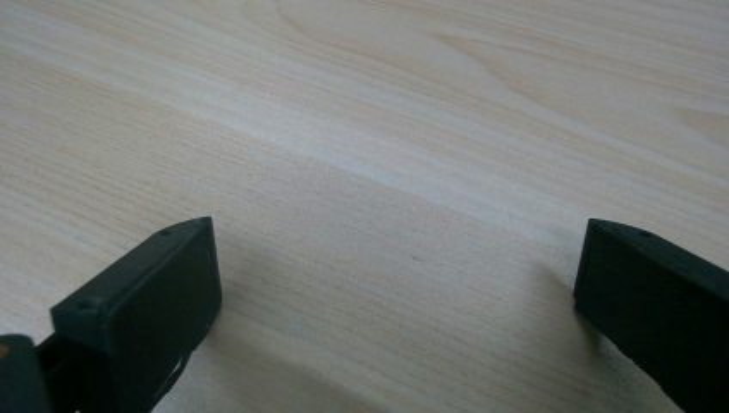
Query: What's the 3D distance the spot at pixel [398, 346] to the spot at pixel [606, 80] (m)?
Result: 0.119
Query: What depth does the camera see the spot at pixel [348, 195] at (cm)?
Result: 11.2
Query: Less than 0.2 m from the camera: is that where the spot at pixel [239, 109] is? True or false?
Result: True
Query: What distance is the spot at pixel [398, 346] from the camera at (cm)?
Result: 9.3
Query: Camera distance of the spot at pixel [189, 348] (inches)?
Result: 2.9
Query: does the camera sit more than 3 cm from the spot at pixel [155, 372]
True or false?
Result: True
